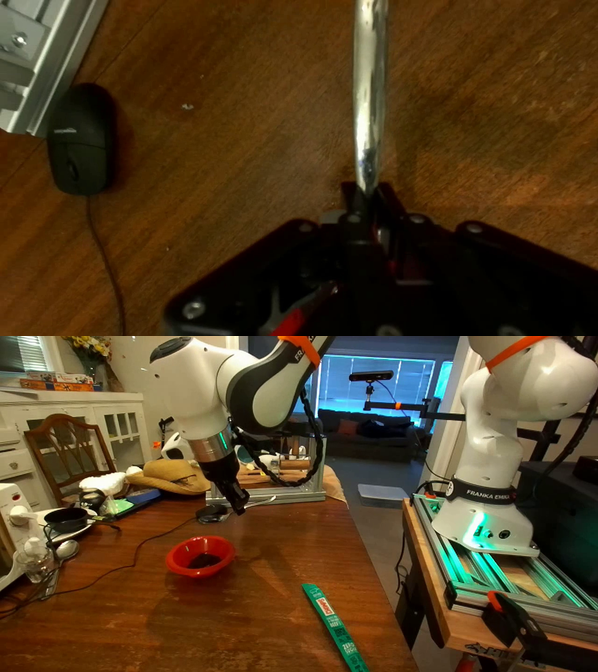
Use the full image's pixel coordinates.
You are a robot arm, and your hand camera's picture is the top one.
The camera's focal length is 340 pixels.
far object the black mouse at column 81, row 139 vs the spoon at column 370, row 83 = the black mouse
the black mouse at column 81, row 139 estimated length = 104 millimeters
